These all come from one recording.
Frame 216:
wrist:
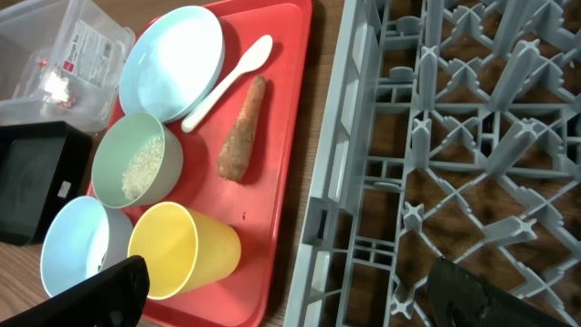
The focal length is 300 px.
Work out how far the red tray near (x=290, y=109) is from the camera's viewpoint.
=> about 311 millimeters
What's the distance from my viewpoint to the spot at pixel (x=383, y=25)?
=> about 291 millimeters
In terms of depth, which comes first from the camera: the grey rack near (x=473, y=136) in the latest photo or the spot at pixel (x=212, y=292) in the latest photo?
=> the grey rack near (x=473, y=136) in the latest photo
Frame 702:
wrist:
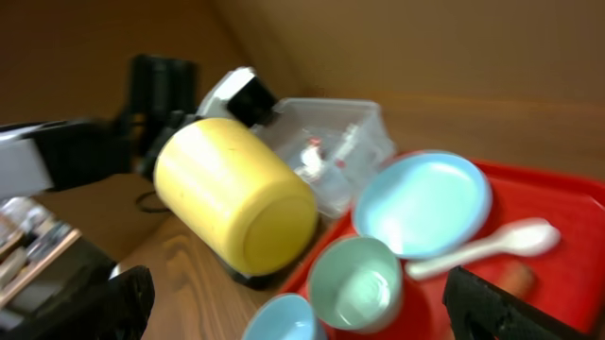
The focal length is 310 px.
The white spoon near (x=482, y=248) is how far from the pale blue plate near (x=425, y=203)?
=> about 107 millimeters
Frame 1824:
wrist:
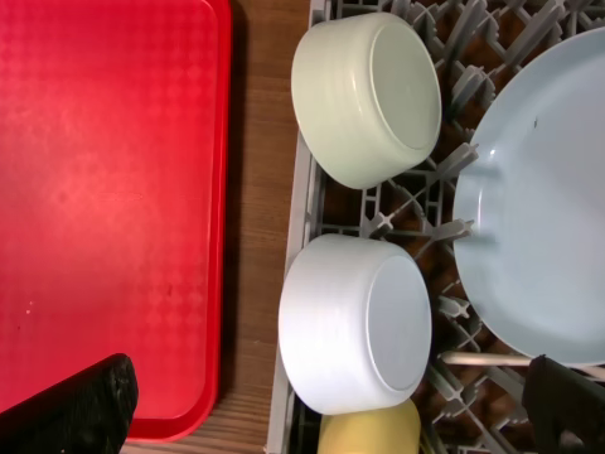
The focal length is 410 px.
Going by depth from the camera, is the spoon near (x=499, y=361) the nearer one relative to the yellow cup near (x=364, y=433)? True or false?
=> false
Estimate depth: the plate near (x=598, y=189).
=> about 224 millimeters
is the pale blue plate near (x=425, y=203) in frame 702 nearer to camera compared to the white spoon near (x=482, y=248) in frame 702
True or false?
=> false
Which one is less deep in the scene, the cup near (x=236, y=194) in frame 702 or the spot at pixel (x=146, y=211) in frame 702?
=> the cup near (x=236, y=194) in frame 702
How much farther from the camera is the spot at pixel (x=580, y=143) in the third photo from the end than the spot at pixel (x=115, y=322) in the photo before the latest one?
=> 132 millimeters
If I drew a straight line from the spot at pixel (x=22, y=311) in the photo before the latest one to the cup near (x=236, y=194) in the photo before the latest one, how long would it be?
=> about 2703 millimeters
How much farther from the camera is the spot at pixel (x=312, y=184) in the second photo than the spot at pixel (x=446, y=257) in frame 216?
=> 235 millimeters
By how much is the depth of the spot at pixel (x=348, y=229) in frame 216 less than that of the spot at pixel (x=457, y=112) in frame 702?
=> 286 millimeters
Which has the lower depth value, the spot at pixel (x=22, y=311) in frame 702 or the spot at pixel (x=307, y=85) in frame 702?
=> the spot at pixel (x=307, y=85) in frame 702
